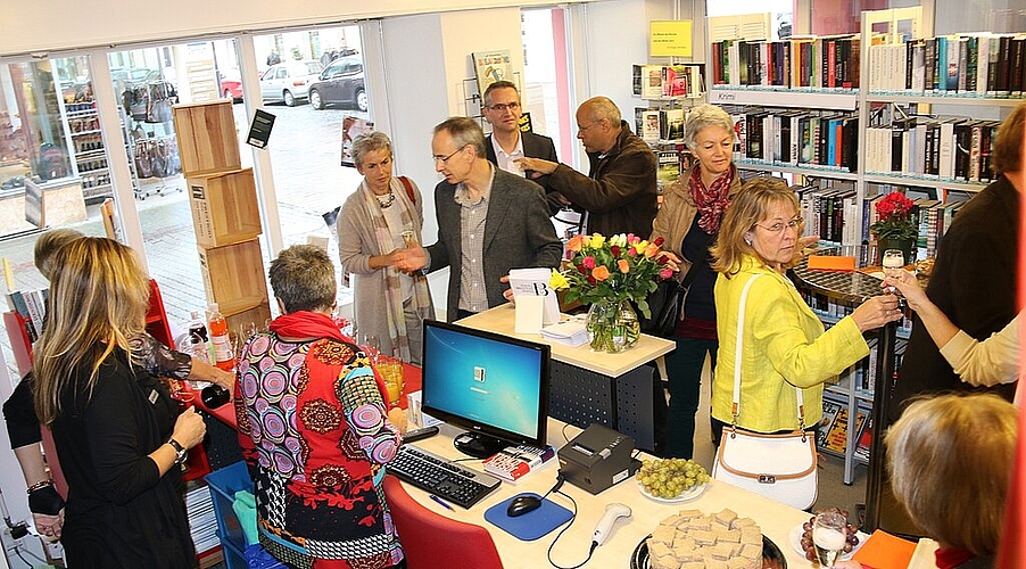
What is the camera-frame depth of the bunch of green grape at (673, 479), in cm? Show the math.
Edges: (637, 480), (709, 478)
True span parallel to the image plane: about 20.5 cm
Span in pixels = sqrt((709 - 637)^2 + (480 - 478)^2) = 72 px
Focal length: about 900 px
Depth = focal length * true span / span in pixels = 900 * 20.5 / 72 = 256.2 cm
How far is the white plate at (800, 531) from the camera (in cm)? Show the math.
Edges: (788, 536), (863, 544)
True span parallel to the image plane: about 19.2 cm
Span in pixels = sqrt((863 - 788)^2 + (544 - 536)^2) = 75 px
Depth = focal length * true span / span in pixels = 900 * 19.2 / 75 = 230.4 cm
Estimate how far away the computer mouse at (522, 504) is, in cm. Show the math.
Edges: (506, 509), (543, 499)
True span parallel to the image plane: about 10.7 cm
Span in pixels = sqrt((543 - 506)^2 + (509 - 499)^2) = 38 px
Depth = focal length * true span / span in pixels = 900 * 10.7 / 38 = 253.4 cm
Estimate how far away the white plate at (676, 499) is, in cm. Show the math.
Edges: (638, 488), (706, 489)
True span parallel to the image plane: about 19.2 cm
Span in pixels = sqrt((706 - 638)^2 + (489 - 488)^2) = 68 px
Depth = focal length * true span / span in pixels = 900 * 19.2 / 68 = 254.1 cm
